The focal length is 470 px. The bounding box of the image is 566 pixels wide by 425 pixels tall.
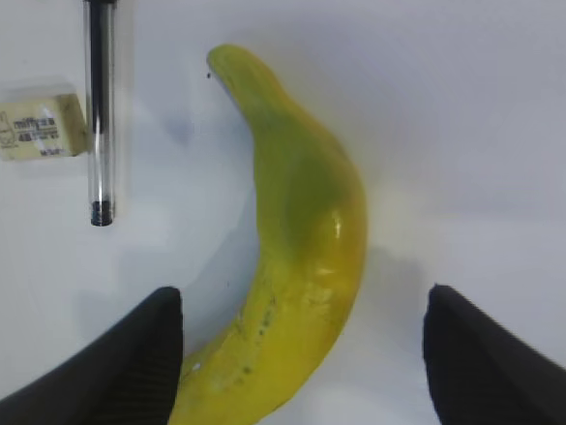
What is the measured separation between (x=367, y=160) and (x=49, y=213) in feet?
0.442

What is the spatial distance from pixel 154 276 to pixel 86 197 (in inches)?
1.67

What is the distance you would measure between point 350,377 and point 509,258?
0.078 metres

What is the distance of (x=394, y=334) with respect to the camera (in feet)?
0.601

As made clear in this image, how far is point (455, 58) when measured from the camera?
0.143 m

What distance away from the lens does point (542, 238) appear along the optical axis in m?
0.157

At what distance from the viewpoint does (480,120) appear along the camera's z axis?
0.485 ft

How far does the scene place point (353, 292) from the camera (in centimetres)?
14.6

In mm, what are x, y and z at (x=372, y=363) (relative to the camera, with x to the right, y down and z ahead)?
(36, 60, 190)

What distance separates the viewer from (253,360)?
0.154m

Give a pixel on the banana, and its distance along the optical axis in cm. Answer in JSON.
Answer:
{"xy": [307, 221], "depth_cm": 13.7}

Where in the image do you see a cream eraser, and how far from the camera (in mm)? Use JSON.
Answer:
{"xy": [38, 127], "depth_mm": 175}

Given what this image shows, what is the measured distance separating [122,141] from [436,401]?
139 millimetres

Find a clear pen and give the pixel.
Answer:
(101,94)

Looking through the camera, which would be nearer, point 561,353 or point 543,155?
point 543,155

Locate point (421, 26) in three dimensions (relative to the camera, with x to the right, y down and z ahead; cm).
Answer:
(4.2, -5.6, 14.1)

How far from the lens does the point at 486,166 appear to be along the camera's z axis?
0.152 metres

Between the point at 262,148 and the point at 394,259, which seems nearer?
the point at 262,148

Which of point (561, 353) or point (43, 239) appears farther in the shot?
point (43, 239)

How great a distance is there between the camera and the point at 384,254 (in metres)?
0.172
